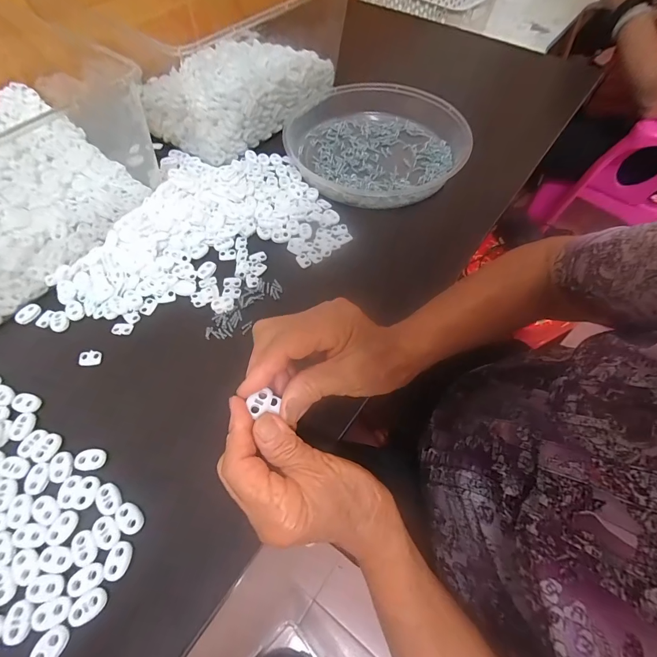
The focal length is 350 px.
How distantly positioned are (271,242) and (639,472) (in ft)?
1.171

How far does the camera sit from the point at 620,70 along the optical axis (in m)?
0.836

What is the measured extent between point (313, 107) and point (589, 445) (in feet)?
1.762

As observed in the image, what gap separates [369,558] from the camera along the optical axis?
0.710 ft

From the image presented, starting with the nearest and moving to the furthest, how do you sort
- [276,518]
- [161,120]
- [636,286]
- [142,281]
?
[276,518], [636,286], [142,281], [161,120]

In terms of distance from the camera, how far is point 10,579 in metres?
0.233

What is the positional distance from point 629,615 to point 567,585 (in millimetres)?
35

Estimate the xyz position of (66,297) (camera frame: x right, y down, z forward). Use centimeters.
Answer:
(-26.0, -3.1, 34.8)

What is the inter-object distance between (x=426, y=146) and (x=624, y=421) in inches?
16.10

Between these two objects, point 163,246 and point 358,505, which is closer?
point 358,505

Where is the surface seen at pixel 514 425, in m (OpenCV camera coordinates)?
(0.165, 0.087, 0.312)

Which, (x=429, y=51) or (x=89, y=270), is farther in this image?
(x=429, y=51)

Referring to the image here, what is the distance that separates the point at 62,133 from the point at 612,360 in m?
0.632

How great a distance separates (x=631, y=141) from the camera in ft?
2.577

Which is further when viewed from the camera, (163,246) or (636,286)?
(163,246)

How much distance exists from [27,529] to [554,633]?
35.1cm

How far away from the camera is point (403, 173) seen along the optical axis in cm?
45.6

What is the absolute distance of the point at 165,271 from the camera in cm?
36.5

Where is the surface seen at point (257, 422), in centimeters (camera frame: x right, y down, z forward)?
(-4.4, 5.8, 21.6)

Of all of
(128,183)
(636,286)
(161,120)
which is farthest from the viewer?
(161,120)

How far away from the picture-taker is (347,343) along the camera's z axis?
0.733ft

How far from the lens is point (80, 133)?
446 millimetres

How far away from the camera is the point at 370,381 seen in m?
0.229
